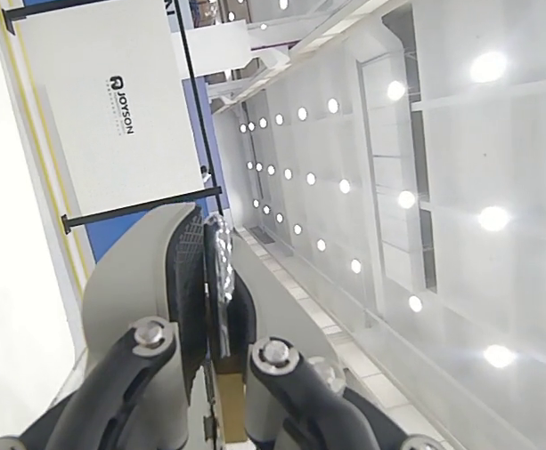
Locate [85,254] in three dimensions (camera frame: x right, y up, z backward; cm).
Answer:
(-139.3, -21.8, -302.7)

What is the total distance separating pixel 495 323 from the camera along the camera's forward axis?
484.8 cm

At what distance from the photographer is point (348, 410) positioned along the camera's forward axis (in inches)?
3.11

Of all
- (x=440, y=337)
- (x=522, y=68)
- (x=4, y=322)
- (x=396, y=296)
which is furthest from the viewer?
(x=396, y=296)

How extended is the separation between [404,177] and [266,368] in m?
5.95

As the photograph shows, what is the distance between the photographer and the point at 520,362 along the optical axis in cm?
462.4

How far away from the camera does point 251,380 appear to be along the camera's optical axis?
3.46 inches

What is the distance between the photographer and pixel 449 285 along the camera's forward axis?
5361 mm

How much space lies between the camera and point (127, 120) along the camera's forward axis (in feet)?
9.47

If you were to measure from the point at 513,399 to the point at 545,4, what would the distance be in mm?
3898

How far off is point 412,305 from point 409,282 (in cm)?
32.3

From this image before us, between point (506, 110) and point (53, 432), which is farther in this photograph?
point (506, 110)

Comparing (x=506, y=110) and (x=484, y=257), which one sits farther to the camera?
(x=484, y=257)

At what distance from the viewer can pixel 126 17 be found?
2.76 m

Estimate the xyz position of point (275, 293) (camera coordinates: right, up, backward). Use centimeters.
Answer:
(0.1, -1.8, -10.9)

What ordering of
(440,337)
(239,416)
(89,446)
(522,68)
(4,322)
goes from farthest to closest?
1. (440,337)
2. (522,68)
3. (4,322)
4. (239,416)
5. (89,446)

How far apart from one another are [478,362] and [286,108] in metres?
5.06

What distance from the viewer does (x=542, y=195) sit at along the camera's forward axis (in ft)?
13.55

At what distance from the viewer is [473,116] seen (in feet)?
15.16

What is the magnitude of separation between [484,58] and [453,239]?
195.1 cm

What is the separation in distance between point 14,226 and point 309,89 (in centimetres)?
713.0

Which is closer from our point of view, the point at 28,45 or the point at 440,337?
the point at 28,45

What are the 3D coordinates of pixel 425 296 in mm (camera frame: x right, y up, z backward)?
(1977, -939, -5745)
